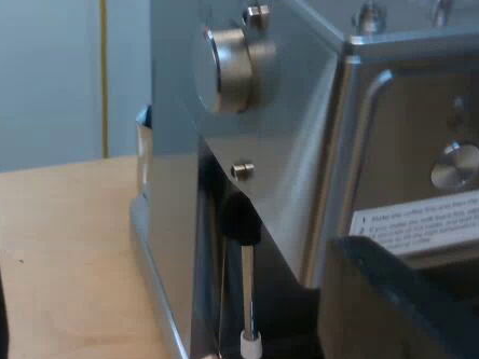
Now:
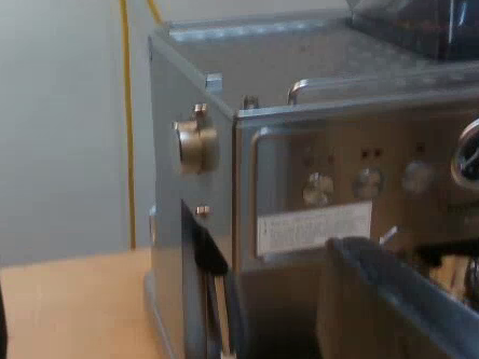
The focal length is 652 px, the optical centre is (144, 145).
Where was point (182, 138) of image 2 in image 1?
[222, 58]
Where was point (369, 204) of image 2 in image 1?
out of view
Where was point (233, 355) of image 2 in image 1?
[257, 338]
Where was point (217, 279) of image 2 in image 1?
[244, 249]
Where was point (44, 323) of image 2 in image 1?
[7, 253]
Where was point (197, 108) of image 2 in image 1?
[254, 10]
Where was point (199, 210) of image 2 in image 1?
[236, 169]
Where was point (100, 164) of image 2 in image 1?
[71, 39]
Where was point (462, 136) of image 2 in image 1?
out of view
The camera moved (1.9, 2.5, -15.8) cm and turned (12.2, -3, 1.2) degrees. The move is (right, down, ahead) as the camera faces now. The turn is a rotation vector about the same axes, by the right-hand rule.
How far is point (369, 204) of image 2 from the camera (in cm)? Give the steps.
Match in image 1: out of view, so can't triangulate
Estimated depth ≈ 37.5 cm
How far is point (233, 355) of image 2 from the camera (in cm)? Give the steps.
Match in image 1: (257, 338)
Lens distortion: small
With the camera's turn undone = (257, 338) rotated by (-12.2, 3, -1.2) degrees = (311, 502)
Disparity in y = 502 - 355 = 147 px
Pixels from centre = 502 - 145 = 357 px
Depth = (focal length * move down - pixels from centre * move ahead) / disparity = (652 * 2.5 - 357 * (-15.8)) / 147 = (1630 - (-5640.6)) / 147 = 7270.6 / 147 = 49.5 cm
